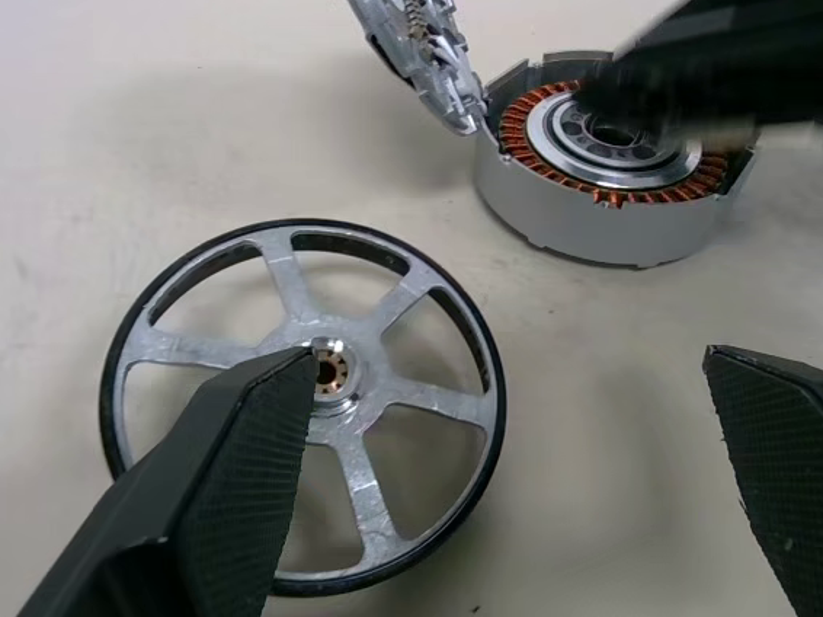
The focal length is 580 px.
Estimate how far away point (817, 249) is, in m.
0.19
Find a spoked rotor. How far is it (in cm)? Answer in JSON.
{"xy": [372, 386], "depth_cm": 11.7}
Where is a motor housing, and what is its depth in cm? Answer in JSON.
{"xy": [611, 184], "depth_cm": 17.0}
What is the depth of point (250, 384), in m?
0.08
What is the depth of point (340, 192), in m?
0.19
